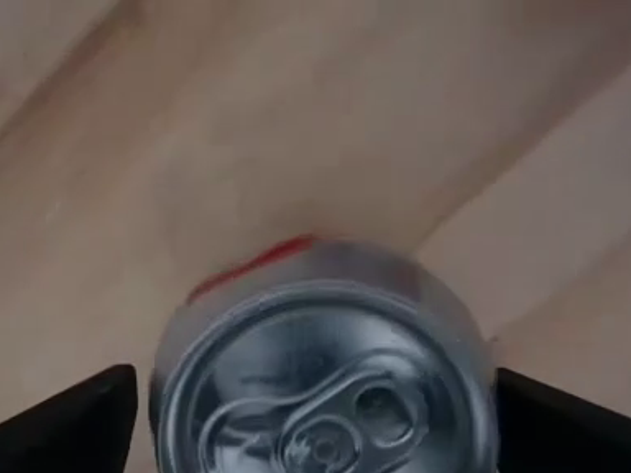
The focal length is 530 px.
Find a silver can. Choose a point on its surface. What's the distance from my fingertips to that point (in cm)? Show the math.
Where the fingertips would meet: pixel (312, 393), depth ≈ 11.0 cm
Silver can: pixel (322, 421), depth ≈ 9.0 cm
Ahead = object depth − fingertip depth = 9.0 − 11.0 = -2.0 cm
Right of the fingertips ≈ 0.0 cm
Down from the fingertips ≈ 0.1 cm
Total distance = √(ahead² + right² + down²) = √((-2.0)² + 0.0² + 0.1²) = 2.0 cm
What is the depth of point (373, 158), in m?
0.20
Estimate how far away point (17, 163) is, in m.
0.20
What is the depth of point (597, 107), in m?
0.19
